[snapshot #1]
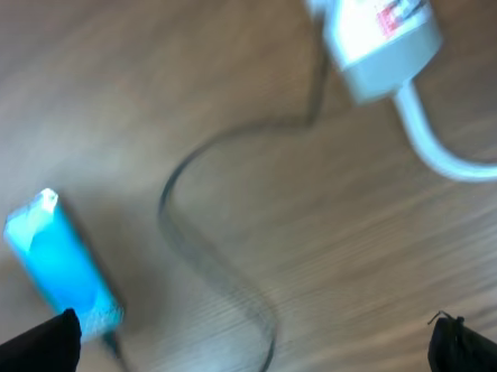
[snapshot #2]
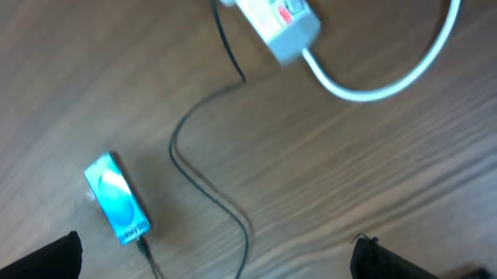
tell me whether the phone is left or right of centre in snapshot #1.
Left
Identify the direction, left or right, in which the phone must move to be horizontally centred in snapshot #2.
Right
